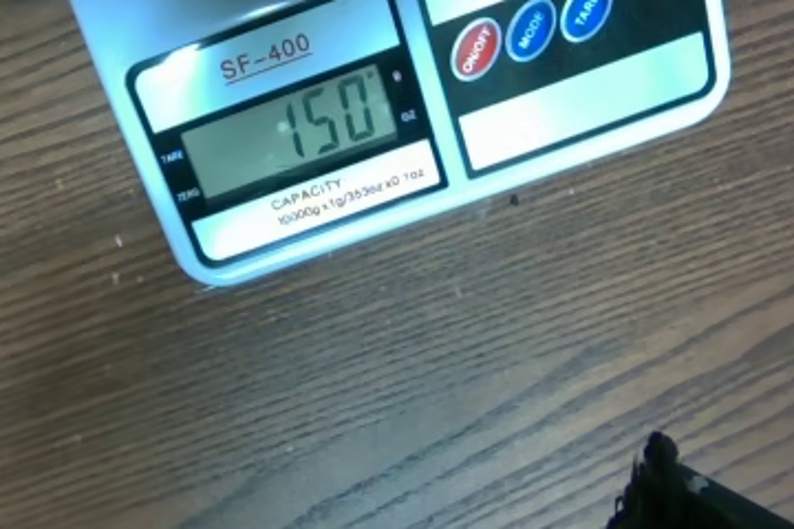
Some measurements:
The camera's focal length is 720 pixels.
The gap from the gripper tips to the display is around 11cm.
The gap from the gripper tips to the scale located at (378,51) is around 12cm.
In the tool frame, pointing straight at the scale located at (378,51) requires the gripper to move up.
